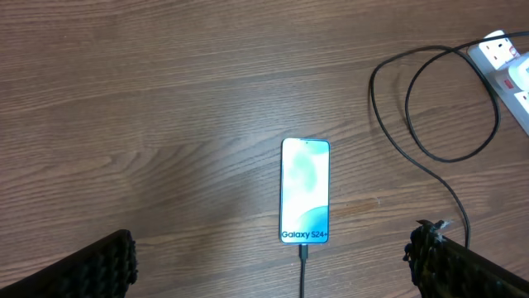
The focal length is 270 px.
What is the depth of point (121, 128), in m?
0.389
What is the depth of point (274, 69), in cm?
42.9
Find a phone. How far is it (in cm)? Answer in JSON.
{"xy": [306, 173], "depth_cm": 41.4}
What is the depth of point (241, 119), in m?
0.415
